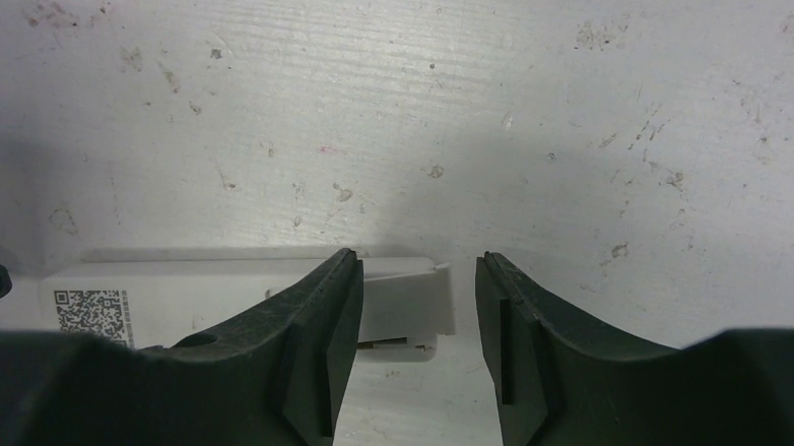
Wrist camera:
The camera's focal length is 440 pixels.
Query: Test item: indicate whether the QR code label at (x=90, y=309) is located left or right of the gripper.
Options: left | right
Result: left
